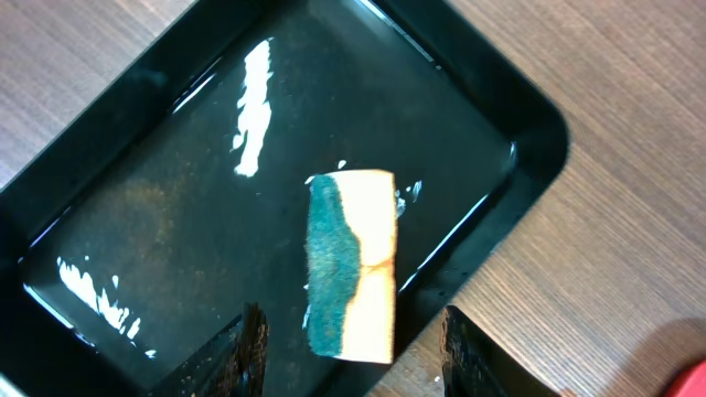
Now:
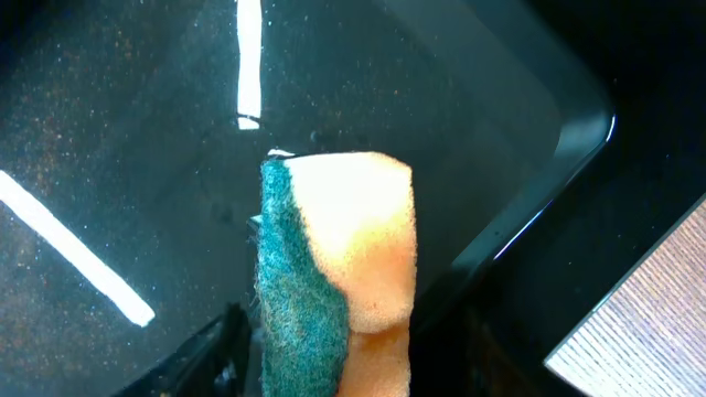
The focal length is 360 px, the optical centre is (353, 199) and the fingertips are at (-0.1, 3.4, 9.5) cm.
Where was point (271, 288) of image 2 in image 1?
[317, 243]
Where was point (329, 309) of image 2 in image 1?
[351, 249]
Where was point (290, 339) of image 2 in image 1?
[327, 271]
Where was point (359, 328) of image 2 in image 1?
[366, 261]
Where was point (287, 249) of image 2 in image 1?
[329, 217]
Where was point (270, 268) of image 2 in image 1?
[317, 231]
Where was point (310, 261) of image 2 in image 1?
[343, 220]
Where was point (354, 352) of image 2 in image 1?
[364, 275]
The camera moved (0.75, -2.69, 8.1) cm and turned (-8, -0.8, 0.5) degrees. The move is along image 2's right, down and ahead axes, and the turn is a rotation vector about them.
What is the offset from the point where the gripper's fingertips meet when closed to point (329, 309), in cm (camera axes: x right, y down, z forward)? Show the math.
In image 1: (351, 249)
Lens distortion: small
With the camera's turn undone = (351, 249) rotated by (8, 0.8, -0.5) degrees = (356, 198)
Parallax in y = 198 − 309 = -111 px
Pixels from centre = 198 − 199 = -1 px
Depth = (focal length × move down − pixels from centre × move ahead) ÷ parallax = (360 × (-2.69) − (-1) × 8.1) ÷ (-111) = (-968.4 − (-8.1)) ÷ (-111) = -960.3 ÷ (-111) = 8.7 cm
Right of the camera = (x − centre x) × depth ÷ focal length = (329 − 353) × 8.7 ÷ 360 = -0.6 cm
Down from the camera = (y − centre y) × depth ÷ focal length = (309 − 199) × 8.7 ÷ 360 = 2.7 cm
From the fingertips = (right, down, depth) − fingertips = (-0.6, 2.7, 8.7) − (-0.1, 3.4, 9.5) = (-0.5, -0.7, -0.8) cm
Would closing now pinch that exact spot? maybe
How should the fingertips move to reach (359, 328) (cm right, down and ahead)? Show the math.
In image 1: (366, 261)
Lens distortion: small
With the camera's turn undone = (366, 261) rotated by (8, 0.8, -0.5) degrees = (371, 210)
Parallax in y = 210 − 328 = -118 px
Pixels from centre = 210 − 199 = 11 px
Depth = (focal length × move down − pixels from centre × move ahead) ÷ parallax = (360 × (-2.69) − 11 × 8.1) ÷ (-118) = (-968.4 − 89.1) ÷ (-118) = -1057.5 ÷ (-118) = 9.0 cm
Right of the camera = (x − centre x) × depth ÷ focal length = (359 − 353) × 9.0 ÷ 360 = 0.1 cm
Down from the camera = (y − centre y) × depth ÷ focal length = (328 − 199) × 9.0 ÷ 360 = 3.2 cm
From the fingertips = (right, down, depth) − fingertips = (0.1, 3.2, 9.0) − (-0.1, 3.4, 9.5) = (0.2, -0.2, -0.5) cm
Would closing now pinch that exact spot? yes
